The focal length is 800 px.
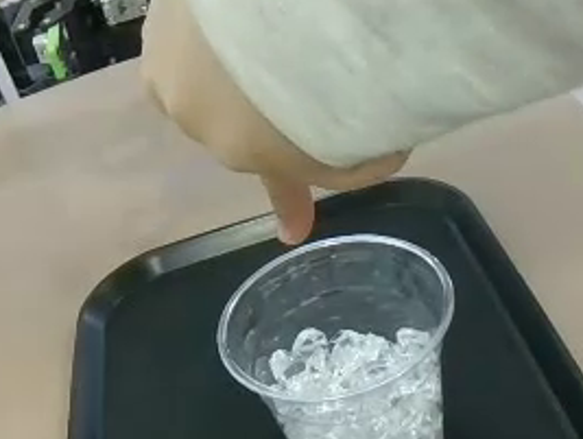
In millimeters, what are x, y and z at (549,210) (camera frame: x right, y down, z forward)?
(152, -7, 455)

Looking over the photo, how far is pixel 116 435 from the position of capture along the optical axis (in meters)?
0.402

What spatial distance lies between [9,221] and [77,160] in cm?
9.4

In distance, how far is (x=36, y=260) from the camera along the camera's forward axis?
0.587 metres

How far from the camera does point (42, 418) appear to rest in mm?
436

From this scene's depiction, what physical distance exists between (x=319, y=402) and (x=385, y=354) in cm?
4.5

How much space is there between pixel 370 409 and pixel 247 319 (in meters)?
0.062

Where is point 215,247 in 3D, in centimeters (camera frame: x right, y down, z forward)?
(-5.0, 1.8, 51.9)

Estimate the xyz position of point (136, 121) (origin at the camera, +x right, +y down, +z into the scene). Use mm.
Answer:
(-147, -96, 749)

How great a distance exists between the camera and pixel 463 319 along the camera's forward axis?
0.400m

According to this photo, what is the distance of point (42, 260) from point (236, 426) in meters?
0.267

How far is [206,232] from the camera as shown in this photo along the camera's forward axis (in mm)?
524

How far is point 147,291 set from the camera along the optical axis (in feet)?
1.662

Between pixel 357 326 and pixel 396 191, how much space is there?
207 millimetres

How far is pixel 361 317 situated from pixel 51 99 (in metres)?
0.672

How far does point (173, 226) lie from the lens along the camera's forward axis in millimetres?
566

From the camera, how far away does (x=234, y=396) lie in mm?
405

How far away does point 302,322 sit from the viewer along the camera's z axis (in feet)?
1.036
